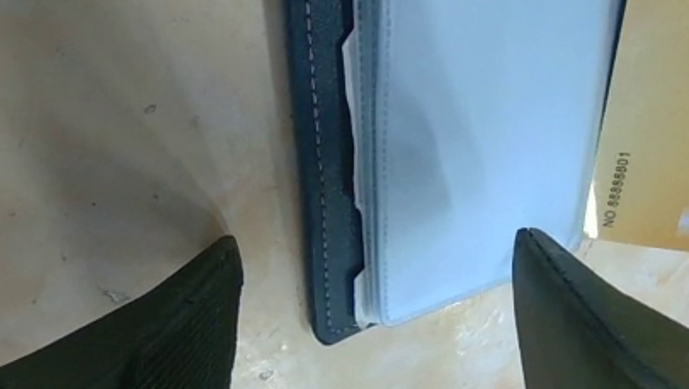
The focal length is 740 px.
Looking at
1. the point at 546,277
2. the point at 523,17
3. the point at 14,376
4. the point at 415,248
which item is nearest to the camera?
the point at 14,376

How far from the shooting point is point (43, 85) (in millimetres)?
120

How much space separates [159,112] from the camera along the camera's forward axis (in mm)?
132

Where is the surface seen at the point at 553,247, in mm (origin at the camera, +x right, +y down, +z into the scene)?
(38, 9, 131)

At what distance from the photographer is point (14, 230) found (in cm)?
13.1

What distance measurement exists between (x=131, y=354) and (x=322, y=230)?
0.072 meters

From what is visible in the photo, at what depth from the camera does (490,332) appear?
0.211m

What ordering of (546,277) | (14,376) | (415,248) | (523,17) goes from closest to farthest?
(14,376)
(546,277)
(523,17)
(415,248)

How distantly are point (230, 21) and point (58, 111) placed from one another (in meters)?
0.032

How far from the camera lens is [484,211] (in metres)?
0.166

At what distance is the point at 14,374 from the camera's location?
8.2 cm

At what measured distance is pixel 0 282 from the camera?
0.135 metres

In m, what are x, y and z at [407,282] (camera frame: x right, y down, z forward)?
(0.014, 0.020, 0.167)

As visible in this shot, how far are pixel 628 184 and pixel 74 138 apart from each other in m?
0.126

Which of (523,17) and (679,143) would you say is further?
(679,143)

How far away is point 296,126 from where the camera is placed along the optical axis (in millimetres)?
143

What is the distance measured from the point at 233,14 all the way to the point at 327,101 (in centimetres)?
2.4

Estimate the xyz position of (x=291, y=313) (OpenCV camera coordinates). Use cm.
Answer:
(-1.2, 2.7, 17.2)

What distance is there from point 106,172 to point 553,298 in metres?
0.080

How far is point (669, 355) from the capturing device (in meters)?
0.084

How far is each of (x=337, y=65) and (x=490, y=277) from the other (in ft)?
0.243

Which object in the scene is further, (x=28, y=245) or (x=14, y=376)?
(x=28, y=245)

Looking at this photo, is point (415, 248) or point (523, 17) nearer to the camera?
point (523, 17)
